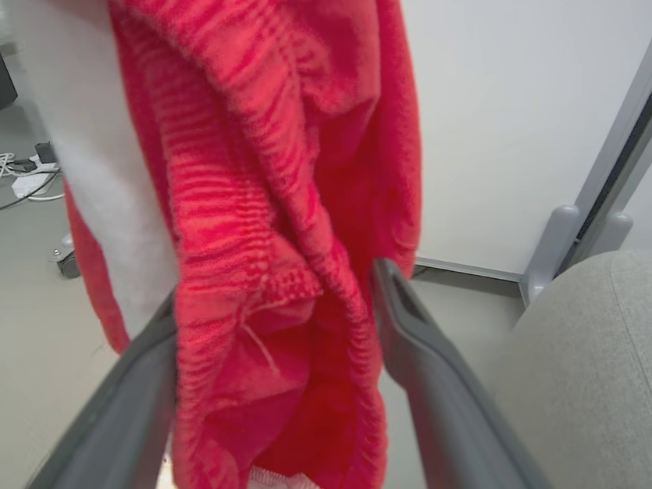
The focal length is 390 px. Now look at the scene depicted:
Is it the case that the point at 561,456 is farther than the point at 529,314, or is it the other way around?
the point at 529,314

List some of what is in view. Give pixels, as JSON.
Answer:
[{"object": "hanging cloth", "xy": [268, 203]}]

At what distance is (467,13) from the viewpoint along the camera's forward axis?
51.8 centimetres

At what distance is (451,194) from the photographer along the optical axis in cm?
68.4

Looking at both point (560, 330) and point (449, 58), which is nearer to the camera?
point (560, 330)

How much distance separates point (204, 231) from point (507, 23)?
59.3cm

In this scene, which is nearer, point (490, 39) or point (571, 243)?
point (490, 39)

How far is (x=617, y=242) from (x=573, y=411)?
464 mm

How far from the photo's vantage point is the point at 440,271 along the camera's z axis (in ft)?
2.845

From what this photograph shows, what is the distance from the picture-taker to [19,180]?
1.084 m

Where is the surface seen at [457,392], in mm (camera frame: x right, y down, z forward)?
(23, 26, 67)

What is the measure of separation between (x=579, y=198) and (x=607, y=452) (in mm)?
478

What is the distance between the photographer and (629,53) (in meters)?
0.505

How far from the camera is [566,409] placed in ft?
1.080

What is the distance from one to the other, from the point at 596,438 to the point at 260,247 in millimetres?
333

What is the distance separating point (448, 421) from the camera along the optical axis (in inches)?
2.49

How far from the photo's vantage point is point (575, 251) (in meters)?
0.695

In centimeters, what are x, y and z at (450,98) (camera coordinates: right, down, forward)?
(18.6, -22.0, 58.8)
